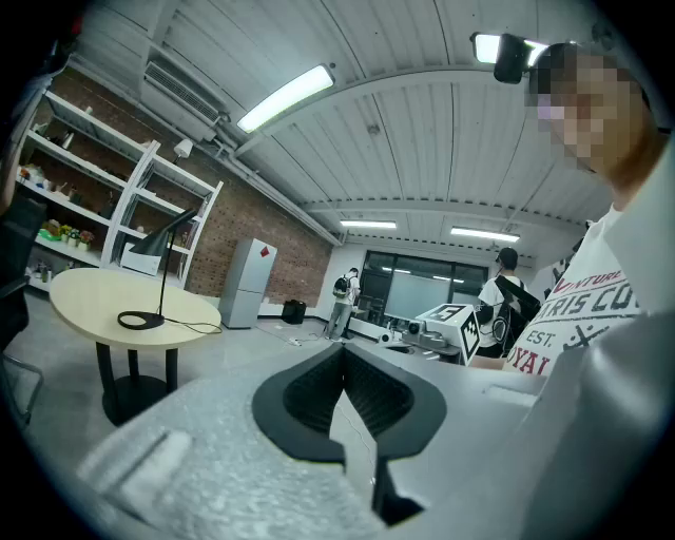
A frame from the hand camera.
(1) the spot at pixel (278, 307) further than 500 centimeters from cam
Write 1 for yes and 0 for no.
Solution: 0
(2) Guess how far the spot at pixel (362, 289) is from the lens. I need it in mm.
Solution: 4472 millimeters
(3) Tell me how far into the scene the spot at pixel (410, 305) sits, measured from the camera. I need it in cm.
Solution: 381.5 centimeters
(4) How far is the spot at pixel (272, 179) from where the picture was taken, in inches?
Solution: 111.0 inches
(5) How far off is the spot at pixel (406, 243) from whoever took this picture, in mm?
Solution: 3917 millimeters
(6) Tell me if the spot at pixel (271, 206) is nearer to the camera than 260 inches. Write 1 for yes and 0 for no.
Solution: 1
